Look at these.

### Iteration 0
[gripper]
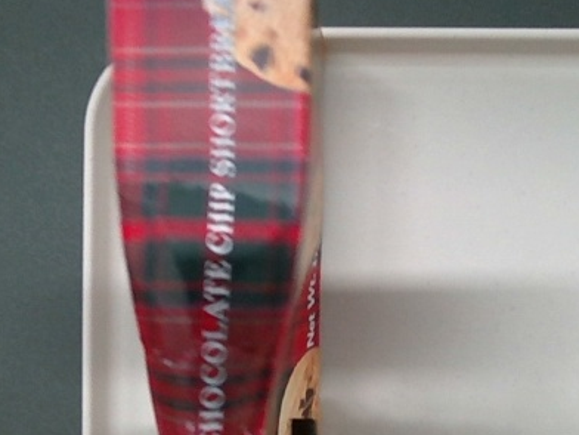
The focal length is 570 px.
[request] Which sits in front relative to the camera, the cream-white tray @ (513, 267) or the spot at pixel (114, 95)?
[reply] The spot at pixel (114, 95).
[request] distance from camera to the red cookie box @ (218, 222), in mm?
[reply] Approximately 84 millimeters.
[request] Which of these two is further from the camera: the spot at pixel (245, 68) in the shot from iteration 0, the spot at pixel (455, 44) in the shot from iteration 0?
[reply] The spot at pixel (455, 44) in the shot from iteration 0.

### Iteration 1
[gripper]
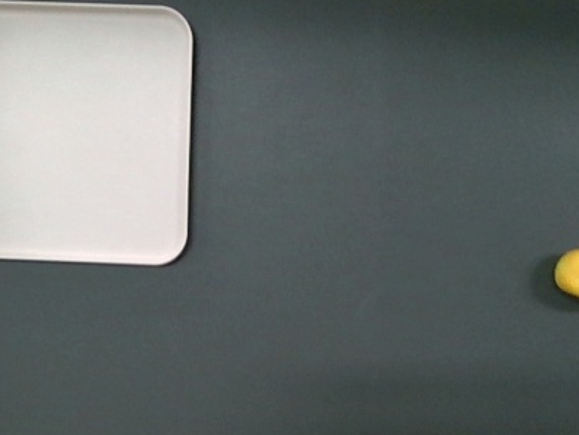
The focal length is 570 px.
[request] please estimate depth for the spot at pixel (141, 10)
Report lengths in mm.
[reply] Approximately 552 millimeters.
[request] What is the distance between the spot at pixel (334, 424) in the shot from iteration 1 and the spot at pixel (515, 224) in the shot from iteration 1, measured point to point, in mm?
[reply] Approximately 265 millimeters.
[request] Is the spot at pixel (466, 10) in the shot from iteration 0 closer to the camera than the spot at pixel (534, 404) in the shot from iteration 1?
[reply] Yes.
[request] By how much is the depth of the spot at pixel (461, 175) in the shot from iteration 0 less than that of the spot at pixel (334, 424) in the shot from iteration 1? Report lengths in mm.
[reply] 379 millimeters.
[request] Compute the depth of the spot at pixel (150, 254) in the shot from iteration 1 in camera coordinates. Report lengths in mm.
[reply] Approximately 557 millimeters.
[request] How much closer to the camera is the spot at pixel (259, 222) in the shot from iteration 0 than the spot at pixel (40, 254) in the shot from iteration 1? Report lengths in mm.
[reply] 470 millimeters.
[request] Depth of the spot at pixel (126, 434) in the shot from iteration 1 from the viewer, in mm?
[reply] Approximately 559 millimeters.
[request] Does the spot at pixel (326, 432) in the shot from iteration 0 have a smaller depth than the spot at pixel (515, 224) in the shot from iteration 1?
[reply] Yes.
